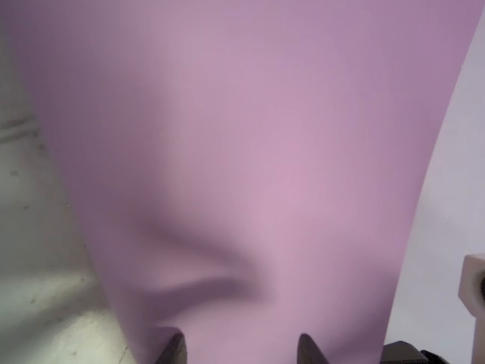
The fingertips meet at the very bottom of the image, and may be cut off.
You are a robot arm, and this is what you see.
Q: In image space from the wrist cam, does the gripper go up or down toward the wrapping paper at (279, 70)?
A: up
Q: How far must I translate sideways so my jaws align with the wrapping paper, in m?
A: 0.010 meters right
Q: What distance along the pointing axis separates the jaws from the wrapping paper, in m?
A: 0.012 meters
